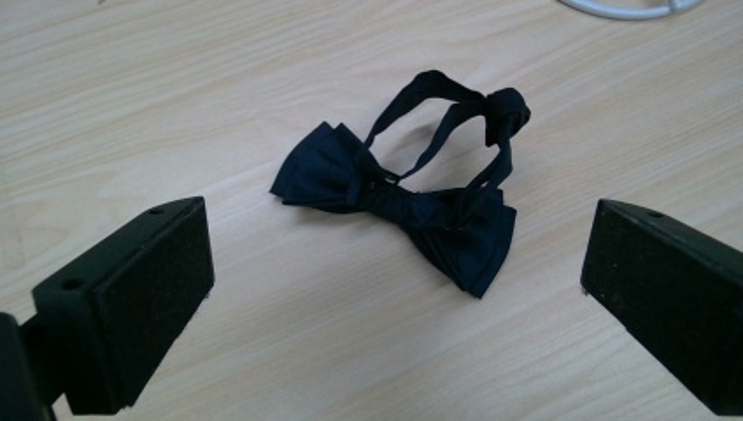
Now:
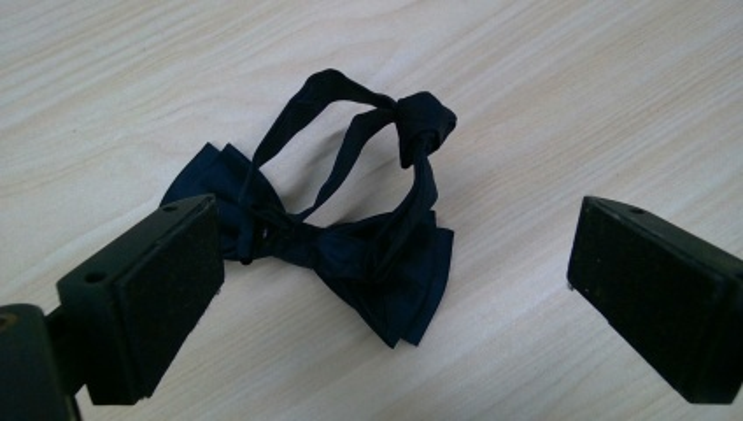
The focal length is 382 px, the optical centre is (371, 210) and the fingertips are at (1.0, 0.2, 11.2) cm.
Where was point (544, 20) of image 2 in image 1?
[600, 55]
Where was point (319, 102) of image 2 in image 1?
[420, 96]
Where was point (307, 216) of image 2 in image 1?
[403, 179]
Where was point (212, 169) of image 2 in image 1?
[326, 141]
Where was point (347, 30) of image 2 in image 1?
[439, 50]
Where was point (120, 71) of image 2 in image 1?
[260, 64]
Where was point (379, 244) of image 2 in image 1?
[462, 202]
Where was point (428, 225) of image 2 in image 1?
[497, 201]
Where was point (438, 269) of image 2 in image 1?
[502, 238]
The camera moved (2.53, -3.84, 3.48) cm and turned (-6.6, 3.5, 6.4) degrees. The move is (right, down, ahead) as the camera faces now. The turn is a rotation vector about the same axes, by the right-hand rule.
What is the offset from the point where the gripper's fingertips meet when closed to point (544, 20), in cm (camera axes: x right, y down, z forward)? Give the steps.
In image 1: (600, 55)
Lens distortion: small
With the camera's turn undone = (600, 55) rotated by (6.6, -3.5, -6.4) degrees = (560, -17)
Parallax in y = -17 - 20 = -37 px
Pixels from centre = -17 - 210 = -227 px
Depth = (focal length * move down - pixels from centre * move ahead) / parallax = (382 * (-3.84) - (-227) * 3.48) / (-37) = (-1466.88 - (-789.96)) / (-37) = -676.92 / (-37) = 18.3 cm
Right of the camera ~ 8.4 cm
Down from the camera ~ -9.2 cm
Offset = (right, down, depth) - fingertips = (8.4, -9.2, 18.3) - (1.0, 0.2, 11.2) = (7.4, -9.4, 7.1) cm
Between the fingers? no
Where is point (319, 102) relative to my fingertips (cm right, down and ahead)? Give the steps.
In image 1: (420, 96)
Lens distortion: small
With the camera's turn undone = (420, 96) rotated by (6.6, -3.5, -6.4) degrees = (382, 43)
Parallax in x = 382 - 319 = 63 px
Pixels from centre = 382 - 371 = 11 px
Depth = (focal length * move right - pixels from centre * move ahead) / parallax = (382 * 2.53 - 11 * 3.48) / 63 = (966.46 - 38.28) / 63 = 928.18 / 63 = 14.7 cm
Right of the camera = (x - centre x) * depth / focal length = (319 - 371) * 14.7 / 382 = -2.0 cm
Down from the camera = (y - centre y) * depth / focal length = (102 - 210) * 14.7 / 382 = -4.2 cm
Offset = (right, down, depth) - fingertips = (-2.0, -4.2, 14.7) - (1.0, 0.2, 11.2) = (-3.0, -4.4, 3.5) cm
Between the fingers? no
